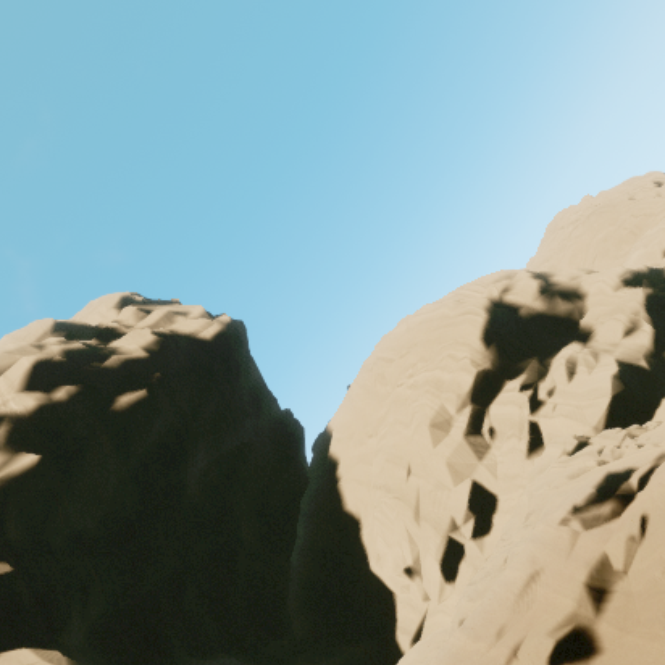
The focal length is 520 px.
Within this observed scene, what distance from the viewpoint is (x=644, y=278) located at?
91.9 ft

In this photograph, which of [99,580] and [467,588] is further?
[99,580]

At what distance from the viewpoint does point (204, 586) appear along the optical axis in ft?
77.5

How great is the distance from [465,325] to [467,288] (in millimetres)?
5839

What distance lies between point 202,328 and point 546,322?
23402mm

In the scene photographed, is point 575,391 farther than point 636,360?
No

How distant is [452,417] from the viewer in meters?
20.5

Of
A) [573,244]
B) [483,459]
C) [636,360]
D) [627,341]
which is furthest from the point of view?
[573,244]

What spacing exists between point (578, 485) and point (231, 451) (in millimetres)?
21755

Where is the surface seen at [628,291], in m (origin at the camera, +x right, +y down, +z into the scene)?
(14.49, -2.05, 26.51)

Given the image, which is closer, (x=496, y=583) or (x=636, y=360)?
(x=496, y=583)

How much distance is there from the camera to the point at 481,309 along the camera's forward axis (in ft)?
80.0

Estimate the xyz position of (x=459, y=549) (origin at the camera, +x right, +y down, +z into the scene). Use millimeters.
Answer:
(4346, 7592, 18738)

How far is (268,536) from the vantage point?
2860cm

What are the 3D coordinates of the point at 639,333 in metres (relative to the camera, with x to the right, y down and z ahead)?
(13.16, 0.02, 23.30)

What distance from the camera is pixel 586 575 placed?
1164cm

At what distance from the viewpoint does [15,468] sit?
20949mm

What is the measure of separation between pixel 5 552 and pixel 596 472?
790 inches

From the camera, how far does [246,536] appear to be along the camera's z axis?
28.0 m

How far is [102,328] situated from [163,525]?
1916cm

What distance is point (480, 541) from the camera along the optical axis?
18471 millimetres

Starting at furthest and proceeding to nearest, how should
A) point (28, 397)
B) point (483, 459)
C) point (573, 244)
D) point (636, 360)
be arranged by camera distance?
point (573, 244), point (28, 397), point (636, 360), point (483, 459)

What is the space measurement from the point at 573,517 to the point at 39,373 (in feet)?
88.9
